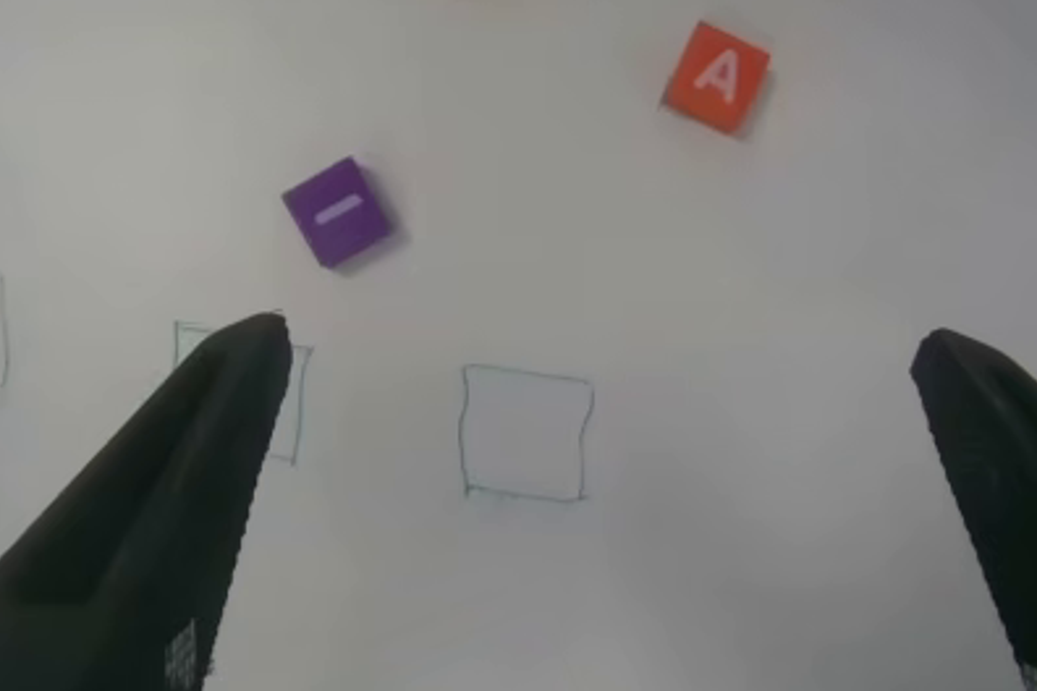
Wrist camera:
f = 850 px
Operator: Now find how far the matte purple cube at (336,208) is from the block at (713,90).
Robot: 0.144 m
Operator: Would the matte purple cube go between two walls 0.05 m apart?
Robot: yes
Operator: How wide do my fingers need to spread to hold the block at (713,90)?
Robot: 0.030 m
